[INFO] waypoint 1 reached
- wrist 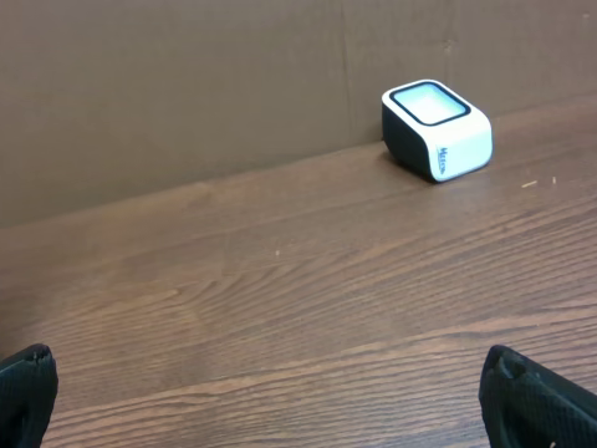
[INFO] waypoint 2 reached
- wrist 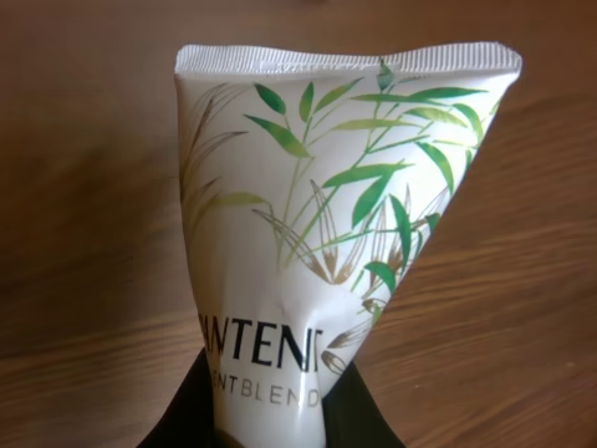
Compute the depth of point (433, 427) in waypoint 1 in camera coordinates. 25.2 cm
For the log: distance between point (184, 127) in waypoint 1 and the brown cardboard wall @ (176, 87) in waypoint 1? 5.9 cm
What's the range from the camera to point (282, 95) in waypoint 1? 59.1 cm
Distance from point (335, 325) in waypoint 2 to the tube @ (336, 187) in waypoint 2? 2.2 cm
